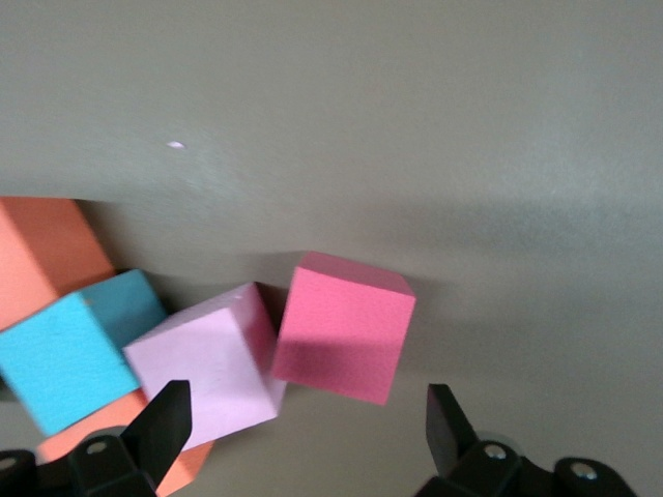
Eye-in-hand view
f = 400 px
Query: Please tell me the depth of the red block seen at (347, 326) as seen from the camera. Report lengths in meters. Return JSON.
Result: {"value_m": 0.199}
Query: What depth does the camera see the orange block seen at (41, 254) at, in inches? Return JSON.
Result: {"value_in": 8.2}
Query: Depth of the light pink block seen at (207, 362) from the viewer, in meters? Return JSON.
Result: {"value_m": 0.204}
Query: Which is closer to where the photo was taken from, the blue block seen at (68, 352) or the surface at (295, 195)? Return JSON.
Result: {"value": "blue block seen at (68, 352)"}
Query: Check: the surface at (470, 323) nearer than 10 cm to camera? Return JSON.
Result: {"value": false}
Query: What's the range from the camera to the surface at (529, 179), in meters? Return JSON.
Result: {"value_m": 0.246}
